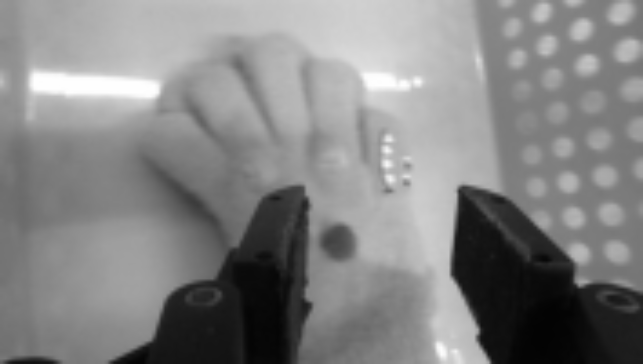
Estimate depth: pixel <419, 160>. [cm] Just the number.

20.1

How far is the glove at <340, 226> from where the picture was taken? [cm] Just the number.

14.8

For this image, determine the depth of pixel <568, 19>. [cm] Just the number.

18.6

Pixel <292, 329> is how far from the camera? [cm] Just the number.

7.9

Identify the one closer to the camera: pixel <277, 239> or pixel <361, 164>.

pixel <277, 239>

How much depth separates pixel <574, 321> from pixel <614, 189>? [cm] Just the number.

10.4

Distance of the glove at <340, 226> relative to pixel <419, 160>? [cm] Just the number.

6.9

